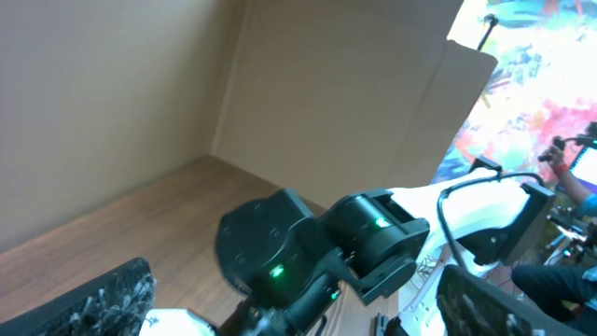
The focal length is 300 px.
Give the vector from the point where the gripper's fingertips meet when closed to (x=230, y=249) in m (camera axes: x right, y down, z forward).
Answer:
(-0.044, 0.020, 0.105)

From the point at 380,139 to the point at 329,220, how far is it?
0.76 meters

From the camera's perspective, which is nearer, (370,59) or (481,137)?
(370,59)

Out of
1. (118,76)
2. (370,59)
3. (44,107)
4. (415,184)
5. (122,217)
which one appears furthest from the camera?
(415,184)

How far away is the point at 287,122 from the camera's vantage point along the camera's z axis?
107.0cm

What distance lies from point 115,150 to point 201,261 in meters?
0.35

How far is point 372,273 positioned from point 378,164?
2.635 feet

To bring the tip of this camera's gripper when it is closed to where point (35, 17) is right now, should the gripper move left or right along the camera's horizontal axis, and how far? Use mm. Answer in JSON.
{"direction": "left", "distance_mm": 407}

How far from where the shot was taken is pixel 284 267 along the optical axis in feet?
0.65

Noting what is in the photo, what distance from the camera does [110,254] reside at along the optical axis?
2.111 feet

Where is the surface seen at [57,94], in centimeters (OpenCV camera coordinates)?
(-44.4, -13.6, 54.9)

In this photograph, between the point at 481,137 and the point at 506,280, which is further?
the point at 481,137

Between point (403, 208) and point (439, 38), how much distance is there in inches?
28.88

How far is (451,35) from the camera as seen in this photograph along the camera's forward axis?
818 mm

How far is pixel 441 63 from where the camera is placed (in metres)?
0.84

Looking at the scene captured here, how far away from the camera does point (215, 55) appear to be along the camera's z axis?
94.7cm

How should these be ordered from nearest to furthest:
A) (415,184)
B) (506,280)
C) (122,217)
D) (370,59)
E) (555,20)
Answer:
(122,217) → (370,59) → (415,184) → (506,280) → (555,20)

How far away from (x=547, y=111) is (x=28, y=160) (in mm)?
2365

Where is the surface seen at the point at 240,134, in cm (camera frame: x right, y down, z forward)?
(-22.3, -12.9, 114.5)

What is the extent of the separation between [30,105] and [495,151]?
7.409 feet

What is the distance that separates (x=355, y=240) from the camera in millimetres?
249

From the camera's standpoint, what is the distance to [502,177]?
0.35m

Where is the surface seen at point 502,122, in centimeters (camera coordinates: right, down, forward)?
(127.9, -29.1, 188.8)

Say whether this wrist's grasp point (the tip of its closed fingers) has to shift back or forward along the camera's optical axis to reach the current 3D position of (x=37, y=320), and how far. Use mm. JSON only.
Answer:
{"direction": "back", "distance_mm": 39}

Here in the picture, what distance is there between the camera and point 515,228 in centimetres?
36.6

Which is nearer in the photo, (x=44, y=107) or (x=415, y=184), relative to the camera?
(x=44, y=107)

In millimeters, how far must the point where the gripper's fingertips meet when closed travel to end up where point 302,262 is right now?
121
